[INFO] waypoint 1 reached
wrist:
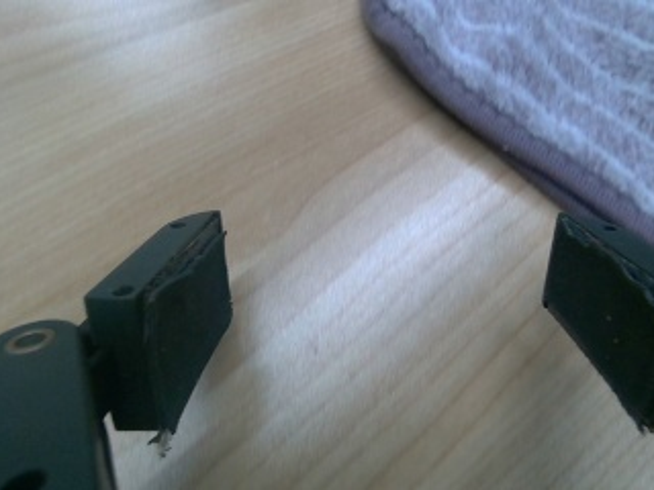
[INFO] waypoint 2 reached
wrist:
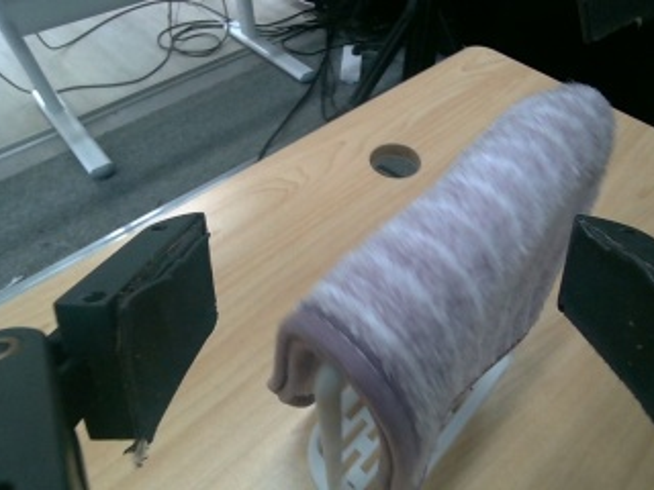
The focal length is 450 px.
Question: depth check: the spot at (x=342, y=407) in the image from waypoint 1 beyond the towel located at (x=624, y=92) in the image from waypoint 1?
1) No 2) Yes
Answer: 1

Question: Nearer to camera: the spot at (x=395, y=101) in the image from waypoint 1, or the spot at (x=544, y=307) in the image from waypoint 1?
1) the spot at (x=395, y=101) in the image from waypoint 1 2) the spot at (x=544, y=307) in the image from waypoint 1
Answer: 2

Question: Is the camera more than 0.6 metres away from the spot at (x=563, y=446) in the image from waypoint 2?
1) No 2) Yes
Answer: 1

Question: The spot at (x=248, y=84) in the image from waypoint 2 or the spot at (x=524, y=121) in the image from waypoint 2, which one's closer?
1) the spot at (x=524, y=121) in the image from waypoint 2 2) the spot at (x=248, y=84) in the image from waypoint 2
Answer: 1

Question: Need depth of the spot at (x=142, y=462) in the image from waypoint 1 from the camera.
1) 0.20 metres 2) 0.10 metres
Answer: 2

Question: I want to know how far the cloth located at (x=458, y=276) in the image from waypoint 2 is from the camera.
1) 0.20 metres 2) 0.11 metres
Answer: 2

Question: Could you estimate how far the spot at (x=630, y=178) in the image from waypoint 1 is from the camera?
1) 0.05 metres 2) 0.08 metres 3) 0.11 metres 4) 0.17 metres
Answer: 3

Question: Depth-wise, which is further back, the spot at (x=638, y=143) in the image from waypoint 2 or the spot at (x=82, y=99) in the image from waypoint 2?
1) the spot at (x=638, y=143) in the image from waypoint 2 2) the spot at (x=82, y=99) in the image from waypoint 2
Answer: 2

